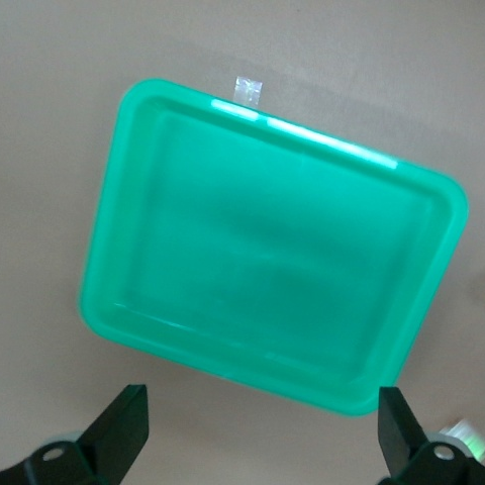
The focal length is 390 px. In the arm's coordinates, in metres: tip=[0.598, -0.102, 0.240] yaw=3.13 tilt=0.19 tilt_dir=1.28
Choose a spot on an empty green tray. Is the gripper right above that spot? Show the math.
Empty green tray: pixel (267, 263)
Where the gripper would land: (291, 242)
Offset right in the picture ≈ -0.025 m
Offset up in the picture ≈ -0.022 m
Picture right, in the arm's axes = (cos(yaw), sin(yaw)) = (cos(3.13), sin(3.13)) = (-1.000, 0.012)
Picture up, in the arm's axes = (-sin(yaw), cos(yaw)) = (-0.012, -1.000)
Move = offset right × picture right + offset up × picture up = -0.025 × (-1.000, 0.012) + (-0.022) × (-0.012, -1.000) = (0.025, 0.022) m
Goal = tip + move = (0.598, -0.102) + (0.025, 0.022) = (0.623, -0.080) m
Length of the move = √(0.025² + 0.022²) = 0.033 m
Lined up (within 0.02 m)? 0.033 ≥ 0.02, so no
